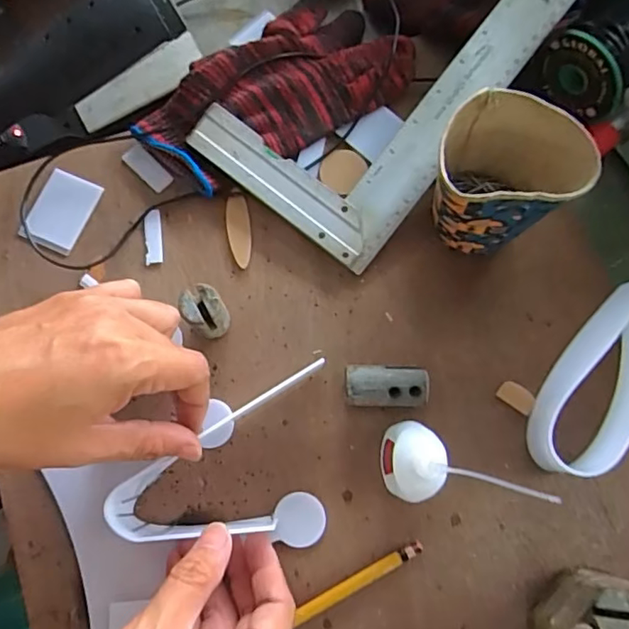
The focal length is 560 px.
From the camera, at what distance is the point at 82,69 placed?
35.8cm

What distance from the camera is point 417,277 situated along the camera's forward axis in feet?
1.241

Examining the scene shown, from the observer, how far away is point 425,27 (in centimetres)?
41.3

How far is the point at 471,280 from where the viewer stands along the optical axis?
376mm

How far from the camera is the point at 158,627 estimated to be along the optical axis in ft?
0.833

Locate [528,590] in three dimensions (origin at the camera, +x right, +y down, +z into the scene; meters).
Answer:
(0.128, 0.165, 0.334)

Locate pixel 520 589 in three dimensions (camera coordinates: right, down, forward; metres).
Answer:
(0.124, 0.165, 0.334)

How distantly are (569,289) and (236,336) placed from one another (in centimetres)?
22.9

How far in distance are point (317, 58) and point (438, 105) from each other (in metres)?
0.098

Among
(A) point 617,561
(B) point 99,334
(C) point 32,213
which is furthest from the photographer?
(C) point 32,213

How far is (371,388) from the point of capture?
1.110 ft

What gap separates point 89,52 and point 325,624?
0.384 m

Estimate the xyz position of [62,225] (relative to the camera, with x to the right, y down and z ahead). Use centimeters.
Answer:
(-17.4, -6.2, 38.5)

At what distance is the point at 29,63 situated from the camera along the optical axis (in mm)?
369

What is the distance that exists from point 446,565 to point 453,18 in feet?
1.222

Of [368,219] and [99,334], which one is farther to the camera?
[368,219]

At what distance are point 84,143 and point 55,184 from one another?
0.038m

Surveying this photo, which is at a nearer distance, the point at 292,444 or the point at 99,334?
the point at 99,334

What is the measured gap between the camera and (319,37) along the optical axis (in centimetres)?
42.7

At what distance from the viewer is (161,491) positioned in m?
0.351

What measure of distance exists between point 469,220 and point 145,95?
25.8cm

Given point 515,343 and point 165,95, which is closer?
point 515,343

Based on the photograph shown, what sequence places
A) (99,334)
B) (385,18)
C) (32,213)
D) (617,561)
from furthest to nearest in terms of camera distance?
(385,18)
(32,213)
(617,561)
(99,334)
